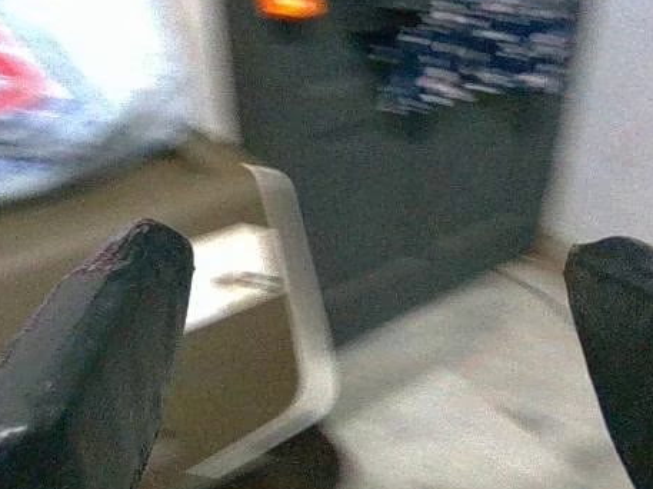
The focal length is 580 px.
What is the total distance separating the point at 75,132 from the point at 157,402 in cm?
36.7

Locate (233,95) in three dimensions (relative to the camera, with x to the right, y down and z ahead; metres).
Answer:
(-0.137, -0.220, 0.858)

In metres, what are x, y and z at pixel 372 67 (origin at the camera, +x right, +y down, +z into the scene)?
(0.075, -0.290, 0.956)

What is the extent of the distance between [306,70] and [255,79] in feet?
0.281

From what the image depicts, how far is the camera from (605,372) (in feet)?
0.292

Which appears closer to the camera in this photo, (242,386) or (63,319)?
(63,319)

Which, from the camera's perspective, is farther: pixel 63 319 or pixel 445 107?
pixel 445 107

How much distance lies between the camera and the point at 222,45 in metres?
0.824

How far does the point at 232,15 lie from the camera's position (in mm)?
814

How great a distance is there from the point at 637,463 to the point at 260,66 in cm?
84.6

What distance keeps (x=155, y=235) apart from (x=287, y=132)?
85.6 cm

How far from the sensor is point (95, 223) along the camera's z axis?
0.373 m

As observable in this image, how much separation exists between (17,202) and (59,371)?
411mm

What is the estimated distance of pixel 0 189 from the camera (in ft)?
1.332

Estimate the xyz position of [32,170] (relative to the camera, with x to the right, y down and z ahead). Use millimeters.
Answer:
(-206, -51, 409)

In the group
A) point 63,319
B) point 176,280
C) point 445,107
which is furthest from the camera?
point 445,107

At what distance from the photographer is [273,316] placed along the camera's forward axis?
437mm

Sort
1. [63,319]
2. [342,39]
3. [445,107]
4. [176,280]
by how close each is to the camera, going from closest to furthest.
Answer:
[63,319], [176,280], [342,39], [445,107]

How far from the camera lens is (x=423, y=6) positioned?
2.717 ft

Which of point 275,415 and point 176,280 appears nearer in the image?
point 176,280

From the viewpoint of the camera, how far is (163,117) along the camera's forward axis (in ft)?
1.532

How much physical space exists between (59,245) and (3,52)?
0.138 m

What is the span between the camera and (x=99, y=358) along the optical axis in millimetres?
64
